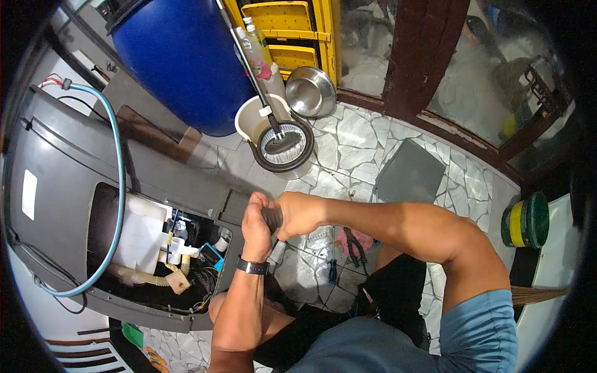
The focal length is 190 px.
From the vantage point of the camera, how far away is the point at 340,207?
0.29 meters

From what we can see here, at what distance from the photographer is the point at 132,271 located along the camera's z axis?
35.7 cm

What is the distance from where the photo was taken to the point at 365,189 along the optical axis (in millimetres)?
861

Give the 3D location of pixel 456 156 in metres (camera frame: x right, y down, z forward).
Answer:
(0.940, -0.160, 0.796)

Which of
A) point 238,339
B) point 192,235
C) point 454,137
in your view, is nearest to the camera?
point 238,339

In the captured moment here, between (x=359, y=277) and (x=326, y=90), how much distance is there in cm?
85.9

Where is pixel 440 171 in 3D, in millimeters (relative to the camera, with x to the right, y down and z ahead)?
(783, -67, 792)

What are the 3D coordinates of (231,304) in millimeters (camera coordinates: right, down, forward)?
(-119, 233, 300)

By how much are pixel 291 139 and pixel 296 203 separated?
1.685 ft

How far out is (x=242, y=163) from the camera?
1.02 m

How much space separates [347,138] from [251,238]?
0.79 m

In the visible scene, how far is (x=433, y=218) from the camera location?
211 millimetres

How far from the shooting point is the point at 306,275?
78.9cm

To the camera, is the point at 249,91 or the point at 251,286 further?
the point at 249,91

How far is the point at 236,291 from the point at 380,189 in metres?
0.76

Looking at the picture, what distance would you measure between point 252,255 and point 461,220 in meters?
0.35

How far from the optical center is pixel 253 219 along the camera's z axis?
326 mm

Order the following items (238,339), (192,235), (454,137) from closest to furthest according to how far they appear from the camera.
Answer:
1. (238,339)
2. (192,235)
3. (454,137)

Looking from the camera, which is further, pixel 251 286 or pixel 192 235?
pixel 192 235

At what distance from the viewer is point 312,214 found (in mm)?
306

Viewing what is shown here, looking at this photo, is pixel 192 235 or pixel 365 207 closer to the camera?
pixel 365 207

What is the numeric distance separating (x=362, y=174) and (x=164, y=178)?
812 millimetres

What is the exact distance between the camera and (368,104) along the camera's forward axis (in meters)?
0.95
